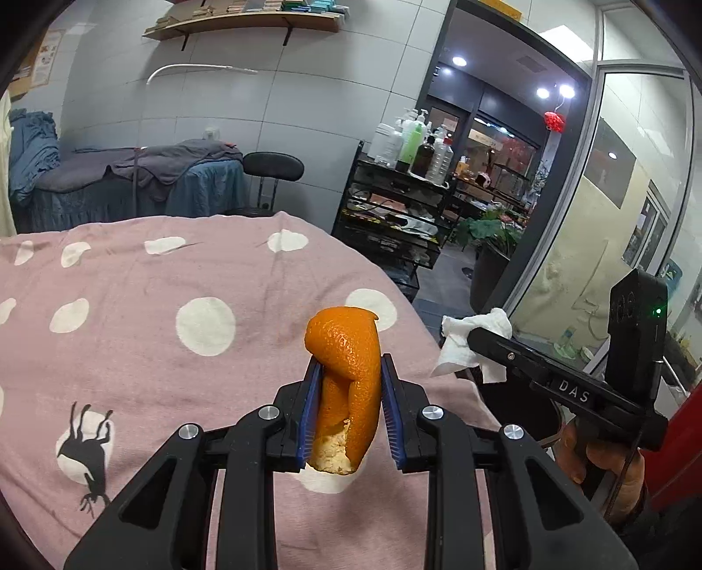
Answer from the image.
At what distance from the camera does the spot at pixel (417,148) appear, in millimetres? Approximately 878 mm.
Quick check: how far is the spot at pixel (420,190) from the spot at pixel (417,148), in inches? My estimate is 7 in.
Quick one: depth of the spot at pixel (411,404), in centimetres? Close to 9 cm.
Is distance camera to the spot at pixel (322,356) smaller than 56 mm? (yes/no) no
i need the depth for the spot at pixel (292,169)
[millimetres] 1175 mm, roughly.
